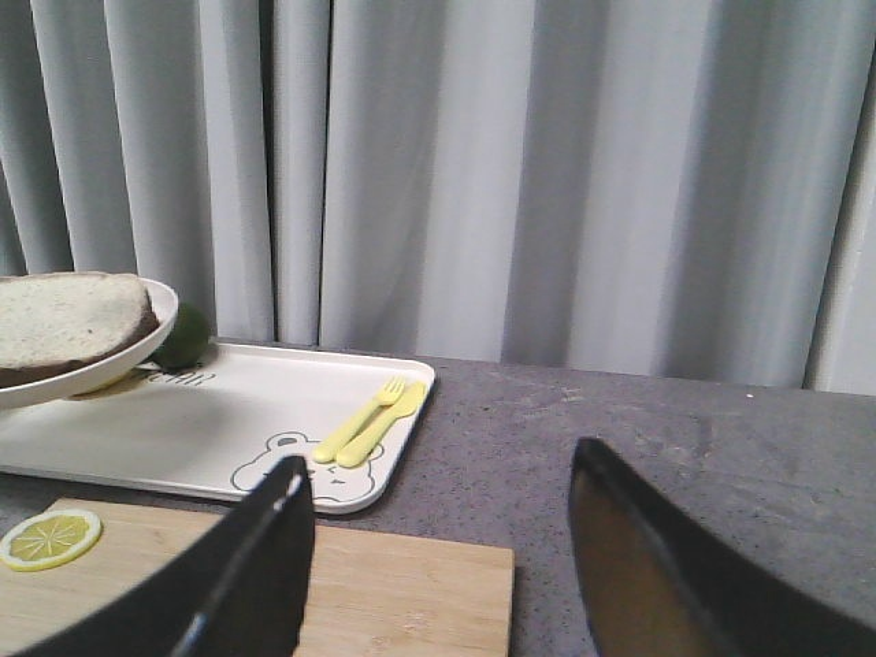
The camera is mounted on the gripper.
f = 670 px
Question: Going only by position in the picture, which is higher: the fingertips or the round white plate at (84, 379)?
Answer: The round white plate at (84, 379) is higher in the picture.

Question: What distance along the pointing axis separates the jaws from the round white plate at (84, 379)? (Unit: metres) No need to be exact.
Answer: Roughly 0.33 metres ahead of the tips.

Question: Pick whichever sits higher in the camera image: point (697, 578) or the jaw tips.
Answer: The jaw tips are higher in the camera image.

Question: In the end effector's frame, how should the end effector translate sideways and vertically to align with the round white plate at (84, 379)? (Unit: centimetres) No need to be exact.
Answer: You'd move 25 centimetres left and 14 centimetres down.

